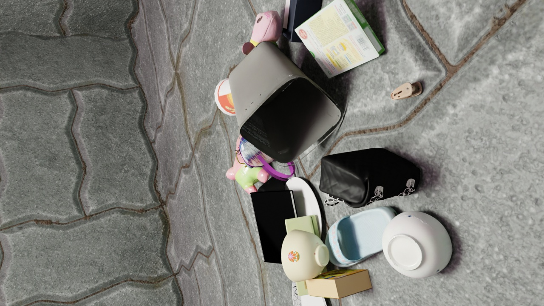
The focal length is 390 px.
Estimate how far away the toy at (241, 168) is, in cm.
126.5
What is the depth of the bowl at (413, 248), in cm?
66.0
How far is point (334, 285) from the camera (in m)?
0.858
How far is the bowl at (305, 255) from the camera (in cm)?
87.9
